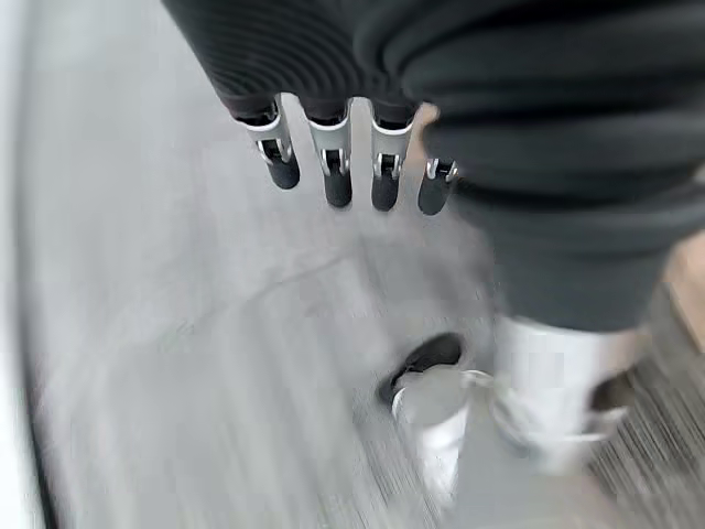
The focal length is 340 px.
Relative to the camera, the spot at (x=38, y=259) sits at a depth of 72.9 centimeters.
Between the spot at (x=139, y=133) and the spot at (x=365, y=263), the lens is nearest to the spot at (x=365, y=263).
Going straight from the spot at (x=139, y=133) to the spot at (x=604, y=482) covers 112.0 centimeters.
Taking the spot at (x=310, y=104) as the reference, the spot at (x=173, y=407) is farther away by 53.5 centimeters.
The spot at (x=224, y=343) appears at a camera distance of 65.1 centimeters.
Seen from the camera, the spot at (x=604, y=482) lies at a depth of 54.9 centimeters.
